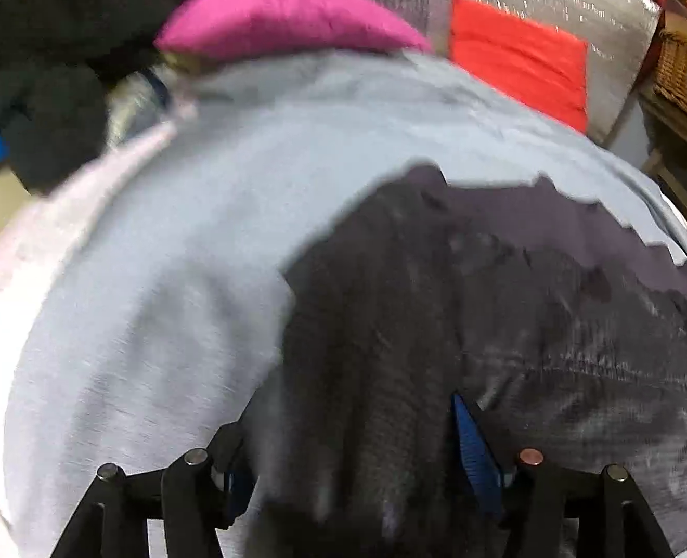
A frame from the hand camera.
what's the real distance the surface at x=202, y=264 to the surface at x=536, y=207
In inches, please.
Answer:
That's roughly 10 in.
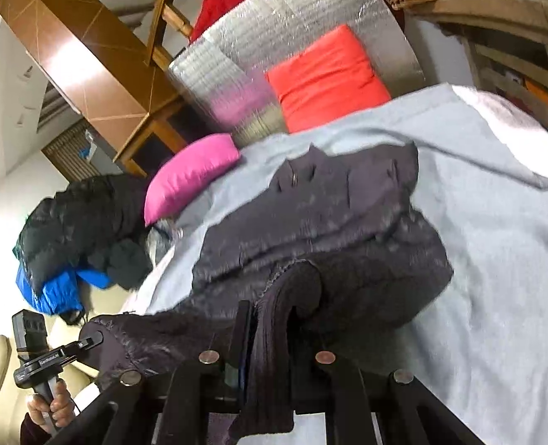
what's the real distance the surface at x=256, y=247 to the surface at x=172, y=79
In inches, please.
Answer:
That's roughly 41 in.
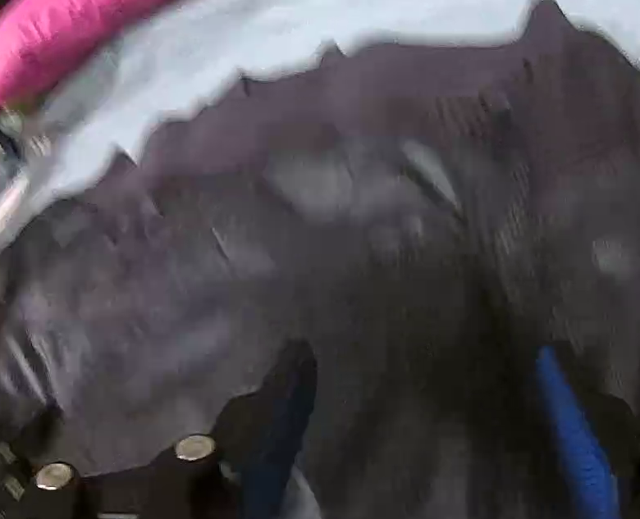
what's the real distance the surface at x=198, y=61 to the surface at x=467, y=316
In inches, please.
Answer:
That's roughly 21 in.
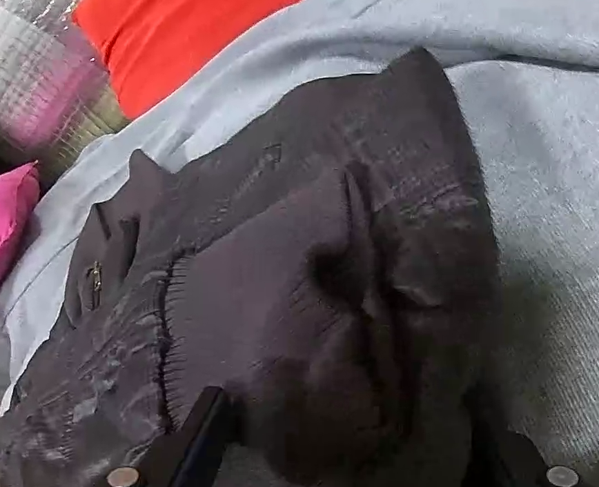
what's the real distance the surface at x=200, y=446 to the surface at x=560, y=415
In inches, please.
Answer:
That's roughly 4 in.
